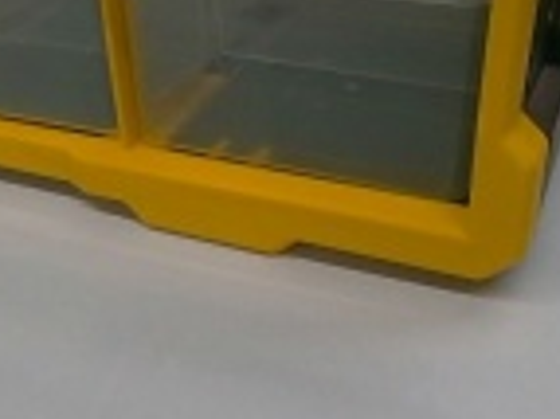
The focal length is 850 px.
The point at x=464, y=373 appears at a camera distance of 235 mm.
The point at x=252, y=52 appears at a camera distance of 258 mm.
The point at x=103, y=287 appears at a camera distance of 272 mm.
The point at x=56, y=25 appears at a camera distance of 283 mm.
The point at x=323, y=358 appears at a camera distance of 241 mm.
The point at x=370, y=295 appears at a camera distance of 263 mm.
